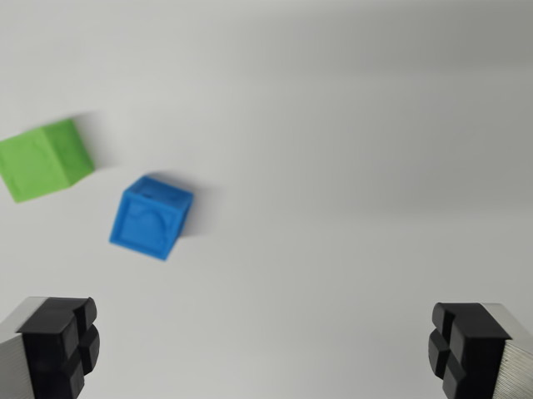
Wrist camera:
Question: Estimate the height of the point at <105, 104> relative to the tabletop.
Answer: 0.0 cm

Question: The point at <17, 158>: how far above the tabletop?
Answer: 5.1 cm

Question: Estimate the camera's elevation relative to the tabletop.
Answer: 40.5 cm

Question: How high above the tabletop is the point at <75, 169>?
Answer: 3.0 cm

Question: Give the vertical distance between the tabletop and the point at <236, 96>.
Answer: 0.0 cm

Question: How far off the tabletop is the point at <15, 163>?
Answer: 5.1 cm

